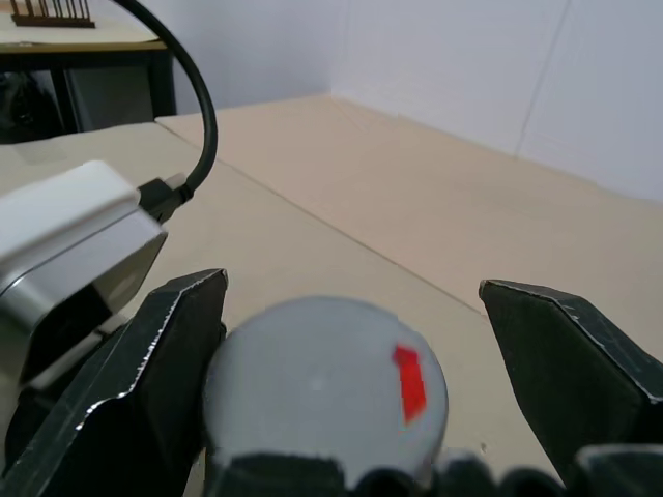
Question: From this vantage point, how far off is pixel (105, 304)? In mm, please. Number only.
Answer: 116

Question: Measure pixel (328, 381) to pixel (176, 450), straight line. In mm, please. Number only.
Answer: 28

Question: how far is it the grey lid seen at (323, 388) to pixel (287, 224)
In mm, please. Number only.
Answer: 326

